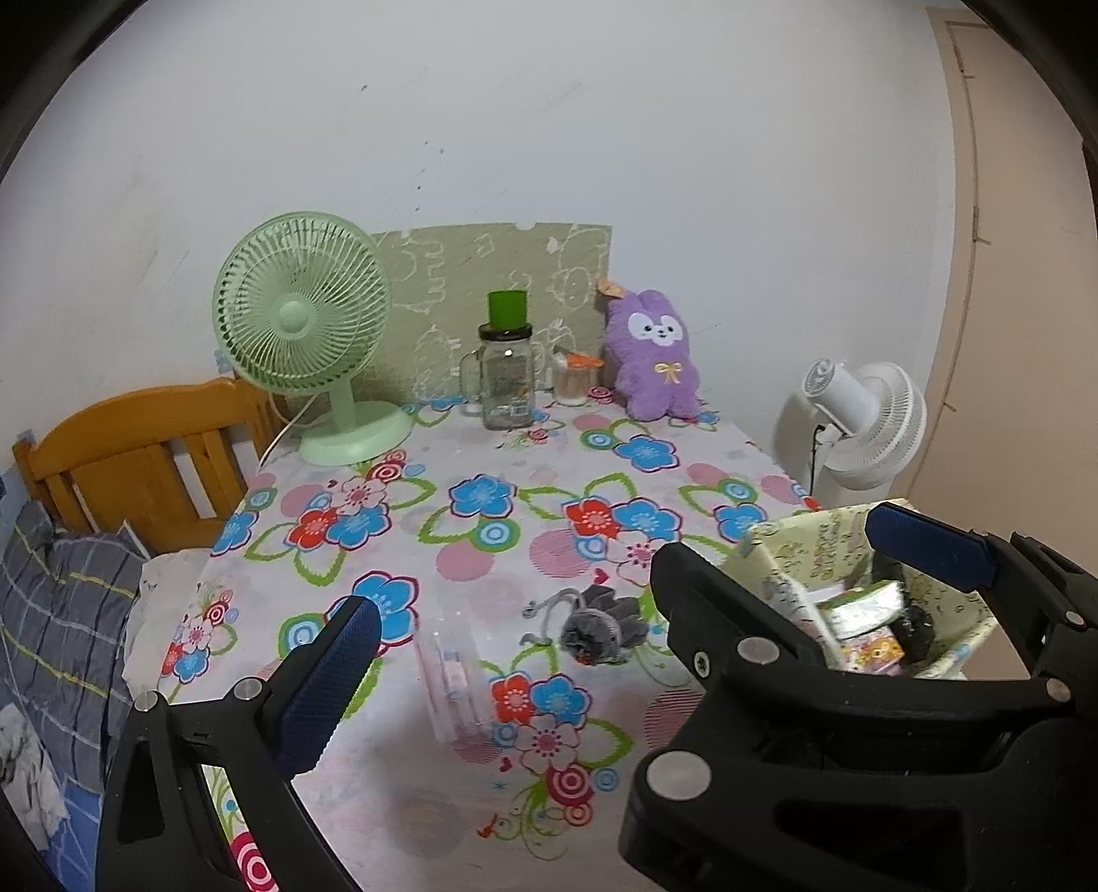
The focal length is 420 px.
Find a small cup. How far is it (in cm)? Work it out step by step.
Pixel: (573, 381)
Opposite edges: (553, 378), (598, 378)
Apparent size = 598 - 553 = 45 px
True size ≈ 7.2 cm
Distance = focal length × true size / apparent size = 420 × 7.2 / 45 = 67.2 cm
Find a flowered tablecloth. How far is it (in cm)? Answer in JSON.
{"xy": [480, 549], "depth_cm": 38.3}
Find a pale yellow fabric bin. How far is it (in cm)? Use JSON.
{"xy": [885, 597], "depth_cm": 19.4}
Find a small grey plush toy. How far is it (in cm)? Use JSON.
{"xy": [595, 623], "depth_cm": 26.9}
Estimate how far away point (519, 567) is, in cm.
36.5
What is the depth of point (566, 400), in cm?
65.9
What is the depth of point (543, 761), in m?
0.220
